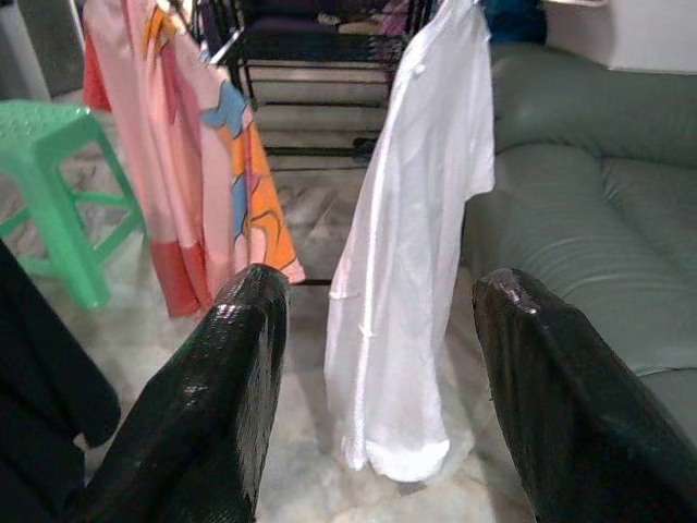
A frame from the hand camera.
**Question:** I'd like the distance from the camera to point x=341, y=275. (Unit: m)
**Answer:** 0.540 meters.

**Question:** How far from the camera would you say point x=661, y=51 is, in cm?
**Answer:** 89.4 centimeters.

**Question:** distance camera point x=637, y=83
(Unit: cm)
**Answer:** 89.7 centimeters.

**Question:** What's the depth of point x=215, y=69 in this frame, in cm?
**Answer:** 43.5 centimeters.

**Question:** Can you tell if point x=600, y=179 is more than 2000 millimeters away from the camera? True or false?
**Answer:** False.

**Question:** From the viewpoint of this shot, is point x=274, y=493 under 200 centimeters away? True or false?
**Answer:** True.

